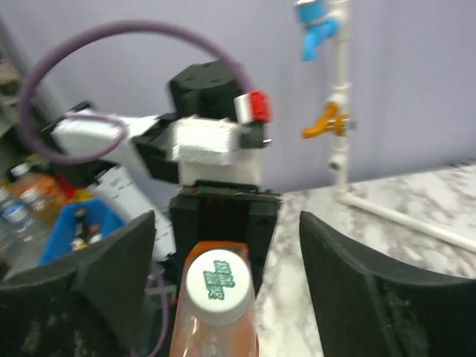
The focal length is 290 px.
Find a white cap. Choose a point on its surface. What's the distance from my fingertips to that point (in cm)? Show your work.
Where the fingertips would meet: at (228, 218), depth ≈ 14.9 cm
White cap: at (219, 285), depth ≈ 12.8 cm
Forward = object depth - fingertip depth = 12.8 - 14.9 = -2.1 cm
Right of the fingertips ≈ -0.4 cm
Down from the fingertips ≈ 2.7 cm
Straight-line distance = sqrt(forward^2 + right^2 + down^2) = sqrt((-2.1)^2 + (-0.4)^2 + 2.7^2) = 3.4 cm
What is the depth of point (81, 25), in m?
0.577
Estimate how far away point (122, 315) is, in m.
0.102
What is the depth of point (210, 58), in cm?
63.1
